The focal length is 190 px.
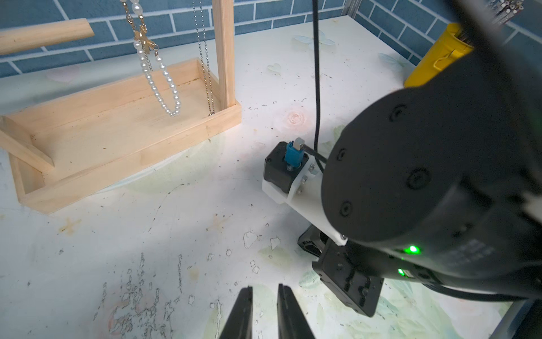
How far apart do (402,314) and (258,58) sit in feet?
1.700

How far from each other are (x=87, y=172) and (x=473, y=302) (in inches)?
20.92

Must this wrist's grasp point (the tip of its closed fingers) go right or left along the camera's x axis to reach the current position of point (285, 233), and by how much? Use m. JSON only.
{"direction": "right", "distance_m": 0.029}

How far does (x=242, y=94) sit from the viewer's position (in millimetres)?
386

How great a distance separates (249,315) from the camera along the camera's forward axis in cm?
7.4

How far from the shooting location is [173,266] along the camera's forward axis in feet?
0.760

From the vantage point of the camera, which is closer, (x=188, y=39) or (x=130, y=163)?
(x=130, y=163)

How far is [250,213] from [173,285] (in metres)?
0.122

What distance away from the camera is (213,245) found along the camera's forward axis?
0.248 metres

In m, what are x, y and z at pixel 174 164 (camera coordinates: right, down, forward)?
(-0.142, -0.025, 0.296)

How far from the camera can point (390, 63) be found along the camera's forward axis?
513mm

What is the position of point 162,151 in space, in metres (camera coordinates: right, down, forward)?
(-0.153, -0.042, 0.285)

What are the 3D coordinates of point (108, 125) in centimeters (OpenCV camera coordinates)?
(-25.7, -8.8, 31.3)

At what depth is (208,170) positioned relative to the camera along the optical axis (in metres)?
0.298

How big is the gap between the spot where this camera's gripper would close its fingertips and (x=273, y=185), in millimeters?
88

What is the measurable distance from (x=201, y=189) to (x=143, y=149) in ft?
0.303

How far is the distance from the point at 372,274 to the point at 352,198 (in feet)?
0.342

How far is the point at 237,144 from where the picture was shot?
0.327m

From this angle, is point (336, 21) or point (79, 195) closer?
point (79, 195)

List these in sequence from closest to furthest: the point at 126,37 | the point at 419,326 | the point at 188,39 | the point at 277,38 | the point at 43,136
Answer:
1. the point at 419,326
2. the point at 43,136
3. the point at 126,37
4. the point at 188,39
5. the point at 277,38

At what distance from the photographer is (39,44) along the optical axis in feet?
0.608

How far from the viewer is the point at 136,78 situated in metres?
0.321

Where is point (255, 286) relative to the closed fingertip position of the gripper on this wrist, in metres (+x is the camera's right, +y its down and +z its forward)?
(-0.012, 0.069, 0.137)

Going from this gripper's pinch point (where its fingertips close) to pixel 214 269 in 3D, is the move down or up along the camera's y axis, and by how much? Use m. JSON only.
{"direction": "down", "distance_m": 0.051}

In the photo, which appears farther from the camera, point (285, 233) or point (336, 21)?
point (336, 21)

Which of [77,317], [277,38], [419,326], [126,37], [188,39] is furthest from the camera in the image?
[277,38]

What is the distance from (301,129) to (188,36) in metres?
0.369
